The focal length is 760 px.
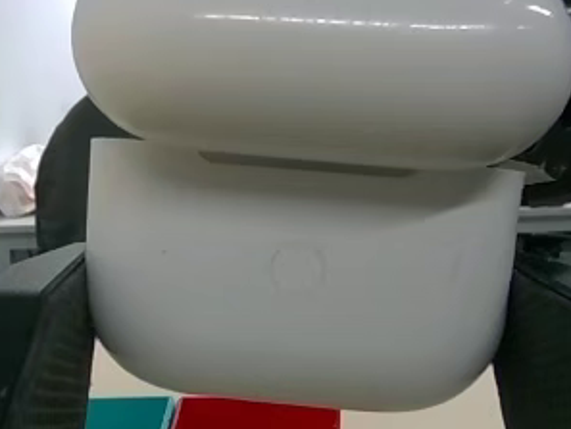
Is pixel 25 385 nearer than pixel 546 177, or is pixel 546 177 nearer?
pixel 25 385

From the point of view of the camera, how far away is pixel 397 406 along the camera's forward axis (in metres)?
0.089

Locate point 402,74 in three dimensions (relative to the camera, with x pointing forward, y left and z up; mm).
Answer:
(72, -11, 13)

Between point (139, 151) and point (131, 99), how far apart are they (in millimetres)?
11

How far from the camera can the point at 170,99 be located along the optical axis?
0.246 feet

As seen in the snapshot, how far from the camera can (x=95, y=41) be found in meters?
0.077

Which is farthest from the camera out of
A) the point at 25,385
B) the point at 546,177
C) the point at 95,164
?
the point at 546,177

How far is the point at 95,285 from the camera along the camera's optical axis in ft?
0.299

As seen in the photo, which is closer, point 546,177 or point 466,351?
point 466,351

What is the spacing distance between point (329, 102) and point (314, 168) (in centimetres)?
1.3

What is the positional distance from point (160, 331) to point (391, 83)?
0.129ft

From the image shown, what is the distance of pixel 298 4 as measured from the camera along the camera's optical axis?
0.073 meters

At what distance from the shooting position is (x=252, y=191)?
0.084 metres

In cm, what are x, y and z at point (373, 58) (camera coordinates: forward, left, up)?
(7.2, -0.8, 1.5)

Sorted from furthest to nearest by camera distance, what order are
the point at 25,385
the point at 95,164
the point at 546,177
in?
1. the point at 546,177
2. the point at 95,164
3. the point at 25,385

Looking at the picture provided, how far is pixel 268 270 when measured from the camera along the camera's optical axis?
8.5 centimetres

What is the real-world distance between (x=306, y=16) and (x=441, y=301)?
35 millimetres

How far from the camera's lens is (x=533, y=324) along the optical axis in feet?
0.290

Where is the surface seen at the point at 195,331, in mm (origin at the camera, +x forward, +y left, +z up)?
(87, 11, -14)

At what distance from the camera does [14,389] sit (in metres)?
0.064

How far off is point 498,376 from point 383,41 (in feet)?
0.162

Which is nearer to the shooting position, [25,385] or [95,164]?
[25,385]
